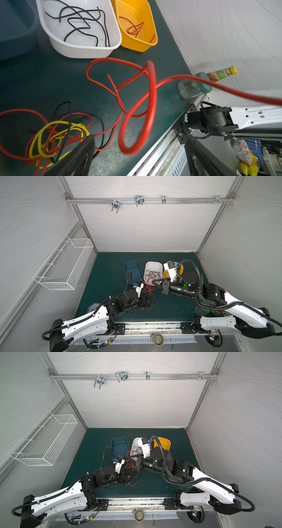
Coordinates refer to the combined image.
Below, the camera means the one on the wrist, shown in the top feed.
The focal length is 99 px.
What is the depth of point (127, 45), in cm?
33.6
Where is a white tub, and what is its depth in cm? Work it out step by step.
Location: (82, 51)
Opposite edges: (43, 29), (119, 29)
Size in pixels = 119 - 43 = 76 px
True size ≈ 16.2 cm
Distance from the camera = focal length × true size / size in pixels = 99 × 16.2 / 76 = 21.1 cm
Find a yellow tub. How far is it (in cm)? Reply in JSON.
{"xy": [137, 44], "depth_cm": 33.4}
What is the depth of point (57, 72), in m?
0.220
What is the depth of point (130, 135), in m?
0.270
